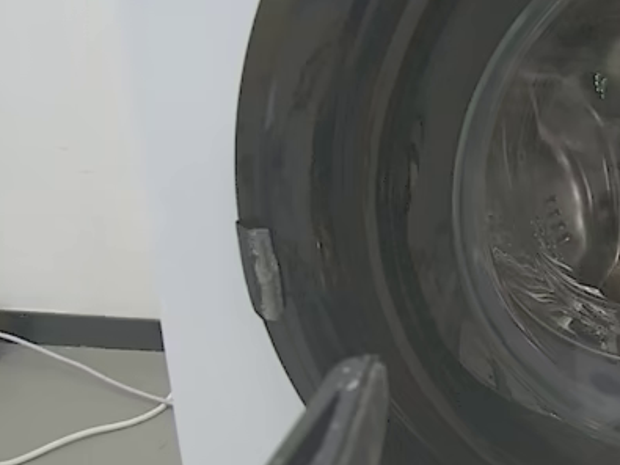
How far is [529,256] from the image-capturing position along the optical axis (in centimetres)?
43.9

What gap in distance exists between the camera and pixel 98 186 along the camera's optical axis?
1.144 meters

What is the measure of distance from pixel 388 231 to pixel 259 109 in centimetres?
8.2

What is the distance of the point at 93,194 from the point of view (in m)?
1.150

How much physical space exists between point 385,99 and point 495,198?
0.089 metres

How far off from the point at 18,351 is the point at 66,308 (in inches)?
4.24

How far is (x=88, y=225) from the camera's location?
3.857ft

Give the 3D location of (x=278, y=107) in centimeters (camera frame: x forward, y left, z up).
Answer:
(37.3, 1.2, 5.5)

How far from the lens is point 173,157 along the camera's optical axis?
0.425 meters

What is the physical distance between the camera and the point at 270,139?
0.379 metres

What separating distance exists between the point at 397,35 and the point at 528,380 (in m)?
0.210

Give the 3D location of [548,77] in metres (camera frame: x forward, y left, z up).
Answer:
(0.393, -0.120, 0.082)

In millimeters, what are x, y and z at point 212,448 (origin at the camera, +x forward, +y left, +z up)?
(499, 58, -132)

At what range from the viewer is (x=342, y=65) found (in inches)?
14.20

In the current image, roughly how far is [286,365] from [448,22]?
19.2 cm

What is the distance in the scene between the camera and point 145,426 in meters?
1.082

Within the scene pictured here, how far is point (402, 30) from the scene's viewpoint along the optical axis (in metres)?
0.354

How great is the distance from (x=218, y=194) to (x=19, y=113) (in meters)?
0.766
